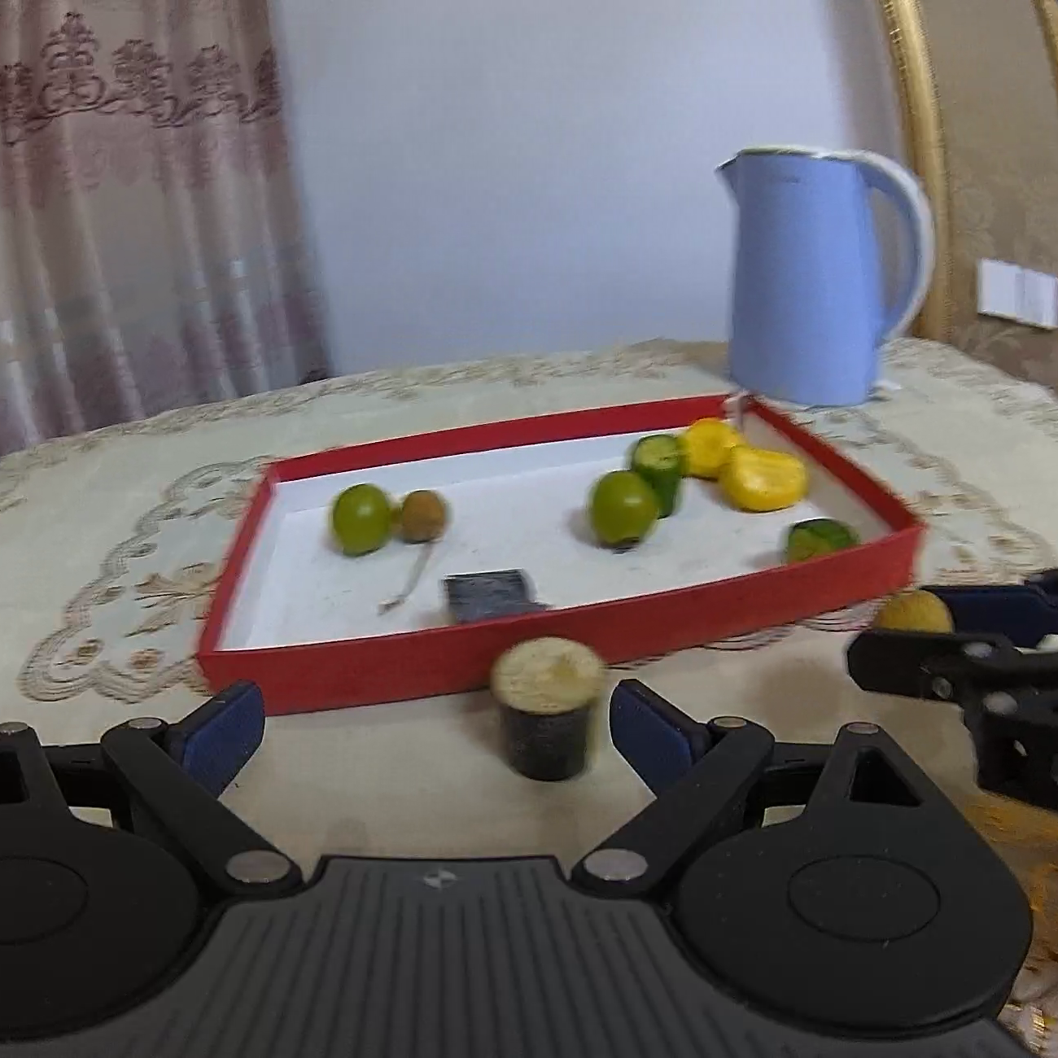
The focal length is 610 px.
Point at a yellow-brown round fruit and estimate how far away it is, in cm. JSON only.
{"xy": [423, 516], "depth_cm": 30.4}
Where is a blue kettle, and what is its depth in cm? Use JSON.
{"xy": [811, 321], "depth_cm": 42.1}
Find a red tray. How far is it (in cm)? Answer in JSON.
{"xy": [301, 677], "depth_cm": 20.7}
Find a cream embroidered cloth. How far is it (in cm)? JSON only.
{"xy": [47, 596], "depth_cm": 32.5}
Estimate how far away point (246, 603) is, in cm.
27.1
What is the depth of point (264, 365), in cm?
127.9
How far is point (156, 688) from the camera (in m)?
0.240
